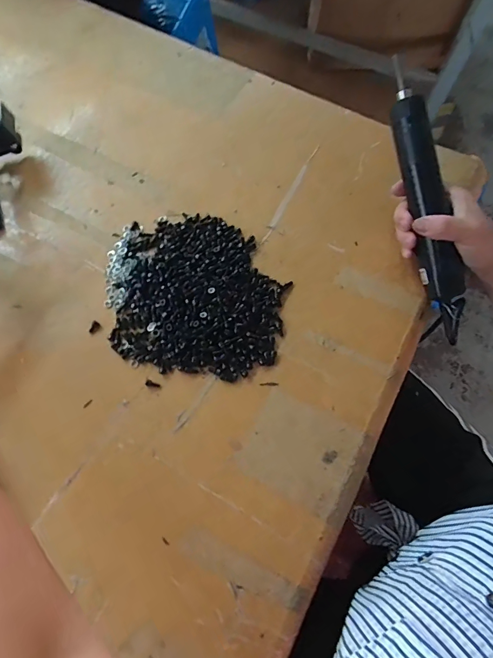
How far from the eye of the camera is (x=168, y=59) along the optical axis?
1.706 feet

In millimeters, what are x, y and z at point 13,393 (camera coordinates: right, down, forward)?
(-223, 62, 381)

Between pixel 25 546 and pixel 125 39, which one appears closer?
pixel 25 546

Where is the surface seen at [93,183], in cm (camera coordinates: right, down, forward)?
(-17.9, -17.0, 46.4)

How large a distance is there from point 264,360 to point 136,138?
1.036 ft

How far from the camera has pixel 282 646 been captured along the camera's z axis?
12.80 inches

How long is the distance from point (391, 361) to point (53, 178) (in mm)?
432

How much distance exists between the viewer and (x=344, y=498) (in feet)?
1.184

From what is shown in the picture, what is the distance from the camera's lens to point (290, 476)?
0.365 m

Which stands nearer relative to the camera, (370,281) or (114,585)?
(114,585)

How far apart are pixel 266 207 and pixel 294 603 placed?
15.37 inches

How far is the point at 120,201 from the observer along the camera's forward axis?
457 mm

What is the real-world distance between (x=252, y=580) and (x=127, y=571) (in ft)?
0.349

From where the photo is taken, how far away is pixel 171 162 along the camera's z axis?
470mm

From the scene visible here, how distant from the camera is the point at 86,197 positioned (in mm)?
458

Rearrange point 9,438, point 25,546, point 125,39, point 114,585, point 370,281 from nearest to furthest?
point 25,546, point 114,585, point 9,438, point 370,281, point 125,39

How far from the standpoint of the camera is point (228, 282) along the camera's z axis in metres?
0.415

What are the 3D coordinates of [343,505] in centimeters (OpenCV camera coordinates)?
(8.8, 16.0, 36.0)

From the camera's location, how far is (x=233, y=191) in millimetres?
462

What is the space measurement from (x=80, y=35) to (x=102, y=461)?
54.7 centimetres

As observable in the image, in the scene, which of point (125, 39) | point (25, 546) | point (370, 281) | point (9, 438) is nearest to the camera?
point (25, 546)

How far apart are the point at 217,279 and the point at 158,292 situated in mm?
63

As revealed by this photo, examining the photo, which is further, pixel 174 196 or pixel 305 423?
pixel 174 196
